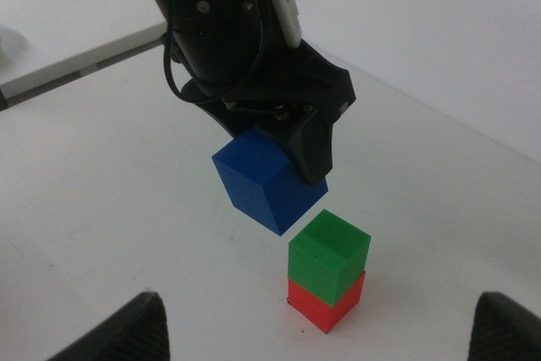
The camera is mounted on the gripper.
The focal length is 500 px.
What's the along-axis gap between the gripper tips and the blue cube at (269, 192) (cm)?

Roughly 18.0 centimetres ahead of the tips.

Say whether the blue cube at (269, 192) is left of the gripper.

yes

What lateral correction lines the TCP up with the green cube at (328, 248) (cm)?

It's 2.2 centimetres to the right.

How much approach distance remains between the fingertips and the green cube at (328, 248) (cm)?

Looks like 27.2 centimetres.

